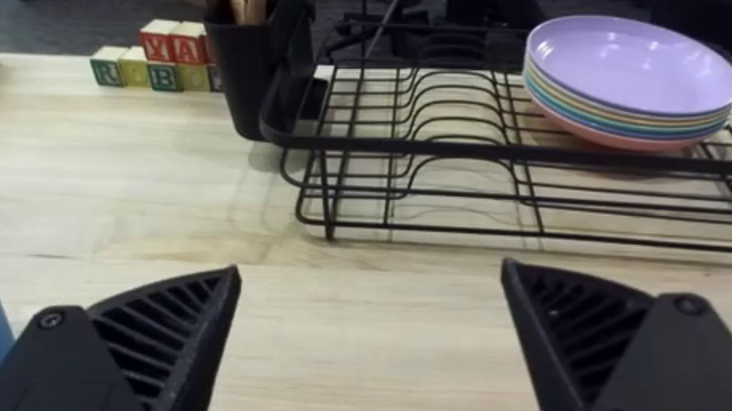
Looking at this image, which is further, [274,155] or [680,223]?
[274,155]

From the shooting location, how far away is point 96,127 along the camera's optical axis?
1.781 feet

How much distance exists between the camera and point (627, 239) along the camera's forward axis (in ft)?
1.406

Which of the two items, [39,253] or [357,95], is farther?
[357,95]

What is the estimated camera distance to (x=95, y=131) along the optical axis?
1.757 ft

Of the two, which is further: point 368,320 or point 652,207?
point 652,207

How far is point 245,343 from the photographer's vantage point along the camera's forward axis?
35.3 cm

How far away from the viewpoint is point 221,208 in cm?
45.3

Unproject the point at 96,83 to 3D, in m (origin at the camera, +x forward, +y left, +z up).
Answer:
(0.607, 0.279, 0.126)

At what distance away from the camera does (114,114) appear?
561 millimetres

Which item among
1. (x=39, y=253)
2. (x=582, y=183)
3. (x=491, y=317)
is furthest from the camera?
(x=582, y=183)

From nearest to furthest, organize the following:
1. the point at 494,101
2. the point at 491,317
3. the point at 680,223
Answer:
1. the point at 491,317
2. the point at 680,223
3. the point at 494,101

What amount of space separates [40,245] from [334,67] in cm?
33.7

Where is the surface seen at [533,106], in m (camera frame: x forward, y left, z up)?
(0.576, -0.163, 0.097)

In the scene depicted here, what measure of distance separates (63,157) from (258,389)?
304mm

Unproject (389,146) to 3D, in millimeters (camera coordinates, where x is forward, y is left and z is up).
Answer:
(352, -14, 35)

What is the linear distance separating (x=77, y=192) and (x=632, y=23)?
520 mm

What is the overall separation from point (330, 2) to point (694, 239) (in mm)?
3087

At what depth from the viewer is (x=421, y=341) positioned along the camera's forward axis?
0.356m

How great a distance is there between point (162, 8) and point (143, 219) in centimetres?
301.0

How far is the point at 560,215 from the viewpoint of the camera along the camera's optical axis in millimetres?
448

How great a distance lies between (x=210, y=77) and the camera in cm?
58.7

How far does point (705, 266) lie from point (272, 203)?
0.319m
